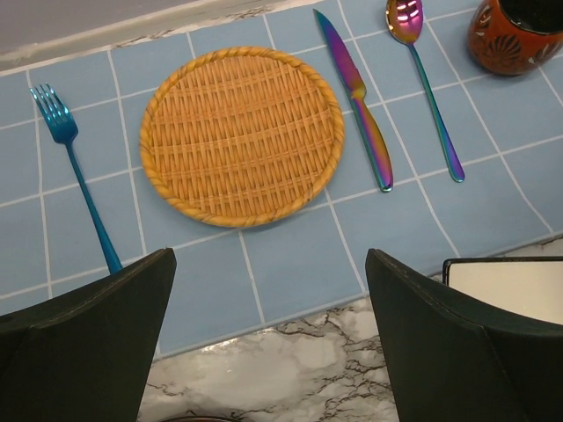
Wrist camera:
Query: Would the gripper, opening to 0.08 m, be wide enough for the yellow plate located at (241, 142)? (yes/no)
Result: No
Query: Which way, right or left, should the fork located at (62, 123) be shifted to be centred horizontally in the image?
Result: Right
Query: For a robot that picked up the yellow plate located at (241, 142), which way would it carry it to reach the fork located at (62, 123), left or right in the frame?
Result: Left
